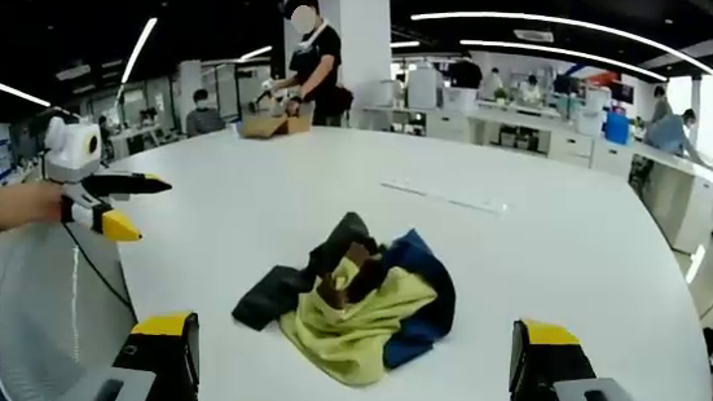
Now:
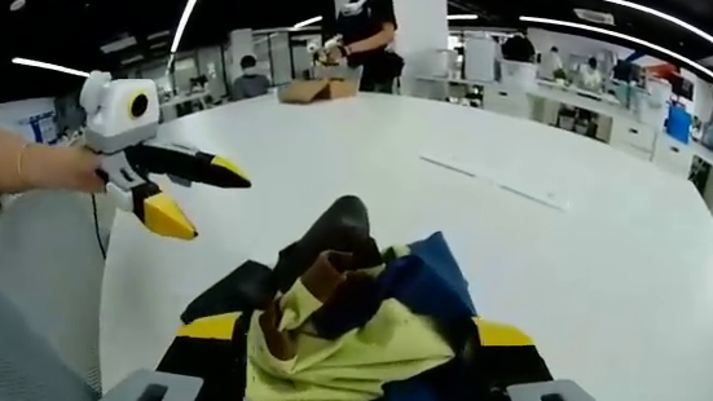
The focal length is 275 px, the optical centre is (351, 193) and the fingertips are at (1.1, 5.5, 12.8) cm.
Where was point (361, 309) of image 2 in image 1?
[375, 278]
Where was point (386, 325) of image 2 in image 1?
[394, 280]
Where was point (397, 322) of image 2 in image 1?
[401, 278]
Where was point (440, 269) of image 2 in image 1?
[420, 246]
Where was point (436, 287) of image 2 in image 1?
[420, 256]
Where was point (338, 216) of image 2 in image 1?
[348, 225]
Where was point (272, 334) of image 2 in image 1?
[330, 295]
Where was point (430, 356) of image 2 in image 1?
[423, 297]
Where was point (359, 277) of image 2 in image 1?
[369, 260]
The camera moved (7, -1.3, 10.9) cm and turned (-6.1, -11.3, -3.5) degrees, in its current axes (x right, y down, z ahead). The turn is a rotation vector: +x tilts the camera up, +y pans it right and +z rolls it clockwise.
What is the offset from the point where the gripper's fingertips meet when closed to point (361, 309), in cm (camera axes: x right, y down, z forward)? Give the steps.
In image 1: (375, 278)
Lens distortion: small
With the camera's turn undone = (375, 278) rotated by (6.1, 11.3, 3.5) degrees = (425, 252)
Disparity in x = 425 - 361 = 64 px
Pixels from centre = 425 - 351 = 74 px
Depth = (focal length · move right - pixels from centre · move ahead) / disparity = (275 · 7 - 74 · 10.9) / 64 = (1925 - 806.6) / 64 = 1118.4 / 64 = 17.5 cm
Right of the camera ≈ 0.7 cm
Down from the camera ≈ 7.9 cm
From the fingertips = (right, down, depth) - fingertips = (0.7, 7.9, 17.5) - (1.1, 5.5, 12.8) = (-0.4, 2.4, 4.7) cm
Would closing now pinch that exact spot? no
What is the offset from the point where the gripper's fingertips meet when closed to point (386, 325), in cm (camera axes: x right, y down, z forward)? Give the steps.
In image 1: (394, 280)
Lens distortion: small
With the camera's turn undone = (394, 280) rotated by (6.1, 11.3, 3.5) degrees = (445, 256)
Disparity in y = 256 - 325 = -69 px
Pixels from centre = 256 - 193 = 63 px
Depth = (focal length · move down - pixels from centre · move ahead) / disparity = (275 · (-1.3) - 63 · 10.9) / (-69) = (-357.5 - 686.7) / (-69) = -1044.2 / (-69) = 15.1 cm
Right of the camera ≈ 2.1 cm
Down from the camera ≈ 7.9 cm
From the fingertips = (right, down, depth) - fingertips = (2.1, 7.9, 15.1) - (1.1, 5.5, 12.8) = (1.0, 2.4, 2.3) cm
Would closing now pinch that exact spot? no
